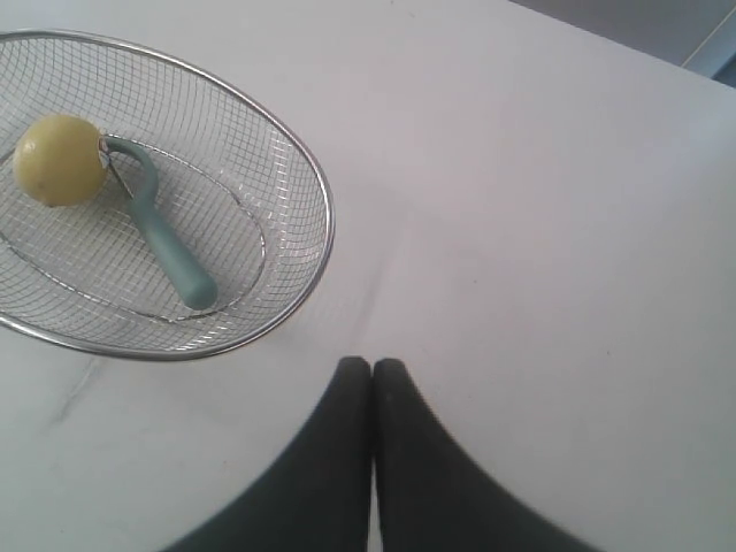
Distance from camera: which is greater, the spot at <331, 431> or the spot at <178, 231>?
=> The spot at <178, 231>
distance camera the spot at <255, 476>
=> ~37cm
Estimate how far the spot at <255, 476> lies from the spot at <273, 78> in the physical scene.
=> ~33cm
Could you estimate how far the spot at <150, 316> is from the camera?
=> ~40cm
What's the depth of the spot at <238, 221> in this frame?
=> ~44cm
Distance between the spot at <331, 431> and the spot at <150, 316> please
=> ~35cm
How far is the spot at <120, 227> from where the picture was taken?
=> ~43cm
